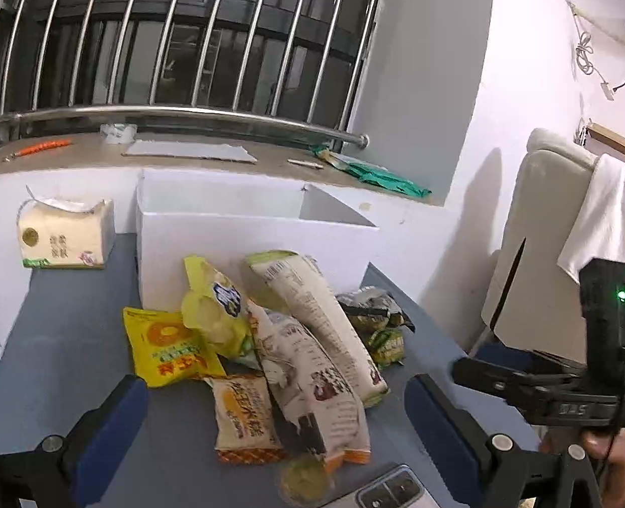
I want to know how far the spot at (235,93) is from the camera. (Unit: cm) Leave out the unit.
82.0
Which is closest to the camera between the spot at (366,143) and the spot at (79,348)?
spot at (79,348)
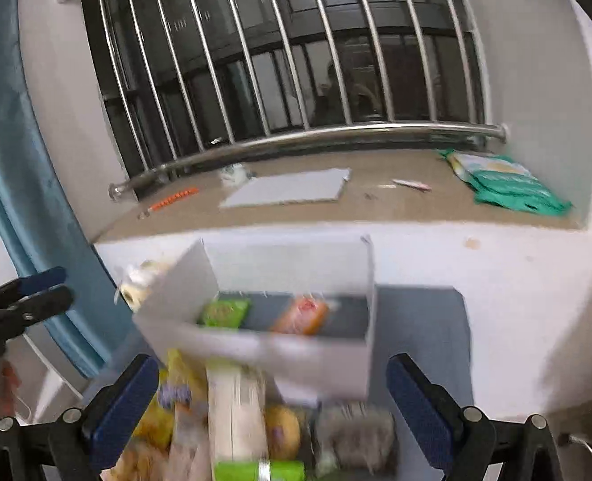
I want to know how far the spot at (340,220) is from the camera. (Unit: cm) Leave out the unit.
42.3
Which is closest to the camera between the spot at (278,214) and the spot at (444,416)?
spot at (444,416)
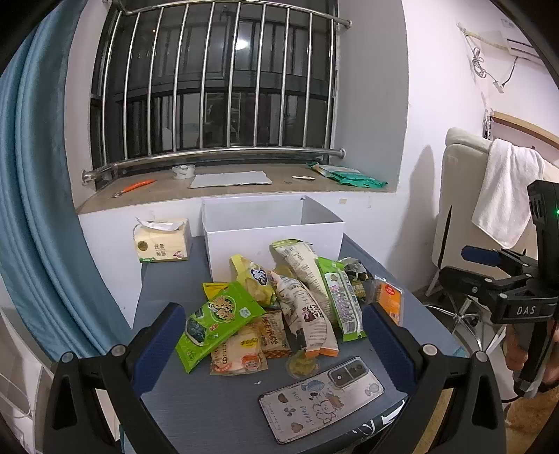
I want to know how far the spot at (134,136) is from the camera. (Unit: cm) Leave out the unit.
75.7
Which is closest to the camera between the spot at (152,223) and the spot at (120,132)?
spot at (152,223)
